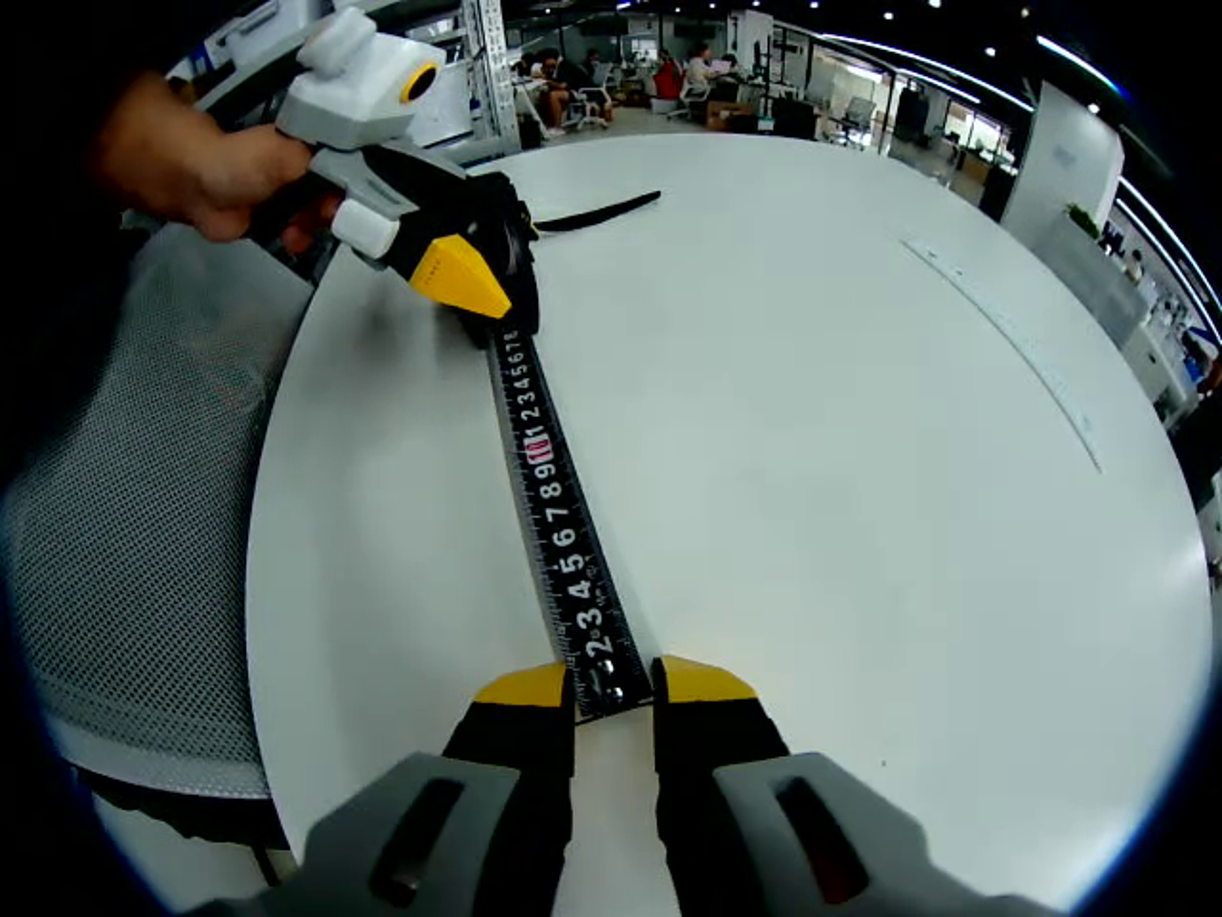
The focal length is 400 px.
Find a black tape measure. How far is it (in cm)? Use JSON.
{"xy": [596, 644], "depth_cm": 11.6}
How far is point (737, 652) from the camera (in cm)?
12.7
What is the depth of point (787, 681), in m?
0.120
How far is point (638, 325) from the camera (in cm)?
21.3
